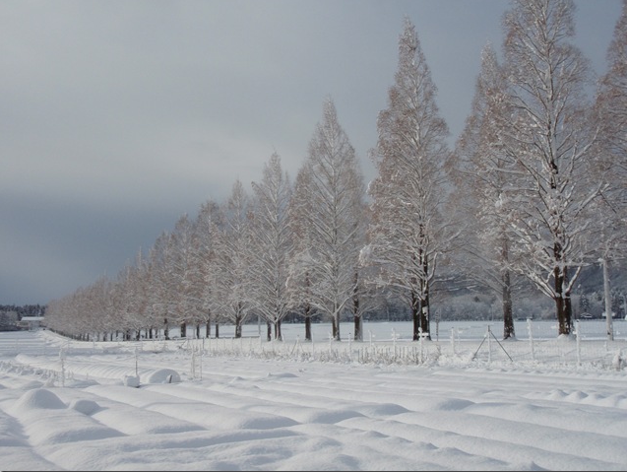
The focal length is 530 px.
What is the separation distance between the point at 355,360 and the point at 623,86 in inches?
456

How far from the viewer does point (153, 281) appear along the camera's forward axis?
49474 mm

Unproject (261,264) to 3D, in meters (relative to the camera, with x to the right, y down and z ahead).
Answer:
(-2.87, 1.57, 29.16)

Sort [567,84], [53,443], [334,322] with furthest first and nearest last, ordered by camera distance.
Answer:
1. [334,322]
2. [567,84]
3. [53,443]

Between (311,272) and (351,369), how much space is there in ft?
35.4

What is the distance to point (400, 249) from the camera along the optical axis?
20.3m

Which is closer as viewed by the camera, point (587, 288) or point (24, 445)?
point (24, 445)

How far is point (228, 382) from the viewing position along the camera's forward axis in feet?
36.9

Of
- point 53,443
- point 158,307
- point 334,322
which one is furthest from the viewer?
point 158,307

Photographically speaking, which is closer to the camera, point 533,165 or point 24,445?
point 24,445

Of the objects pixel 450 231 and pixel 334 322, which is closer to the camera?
pixel 450 231

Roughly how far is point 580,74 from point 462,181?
5.87m

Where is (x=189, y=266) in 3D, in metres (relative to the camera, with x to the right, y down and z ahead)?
(-9.56, 2.35, 40.90)

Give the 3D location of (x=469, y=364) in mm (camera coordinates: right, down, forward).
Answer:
(4075, 3354, 13884)

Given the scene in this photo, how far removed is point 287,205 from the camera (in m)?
29.5

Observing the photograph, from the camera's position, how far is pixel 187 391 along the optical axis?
9785 millimetres

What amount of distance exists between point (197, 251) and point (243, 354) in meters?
16.5

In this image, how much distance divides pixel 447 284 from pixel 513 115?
893 centimetres

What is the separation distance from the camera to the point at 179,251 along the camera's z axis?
145 ft

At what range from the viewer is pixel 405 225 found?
20.3 m

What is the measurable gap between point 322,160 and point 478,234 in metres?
9.26

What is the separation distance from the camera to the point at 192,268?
39.8 metres

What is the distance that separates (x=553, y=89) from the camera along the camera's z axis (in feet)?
53.1
